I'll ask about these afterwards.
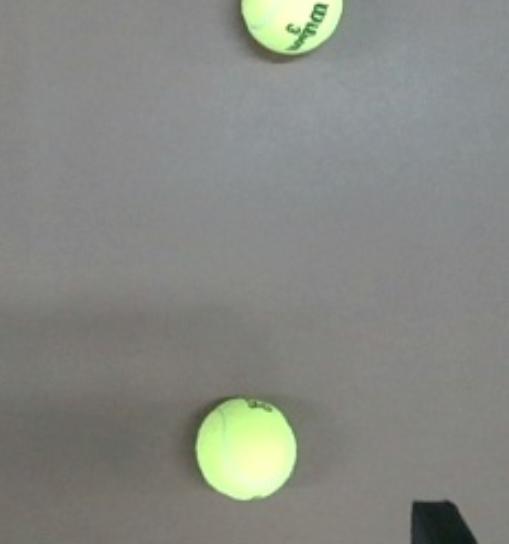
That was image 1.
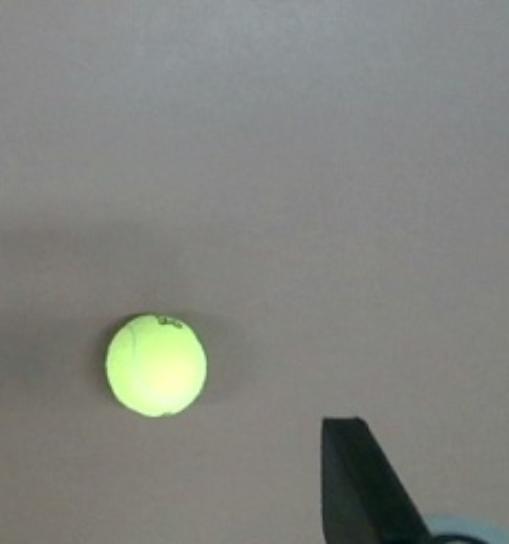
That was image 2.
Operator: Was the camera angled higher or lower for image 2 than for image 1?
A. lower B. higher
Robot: A.
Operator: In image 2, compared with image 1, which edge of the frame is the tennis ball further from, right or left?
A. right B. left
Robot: A.
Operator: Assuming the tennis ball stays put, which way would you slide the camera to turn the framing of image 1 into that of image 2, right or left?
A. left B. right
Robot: B.
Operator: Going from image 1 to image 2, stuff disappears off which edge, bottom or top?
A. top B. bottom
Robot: A.
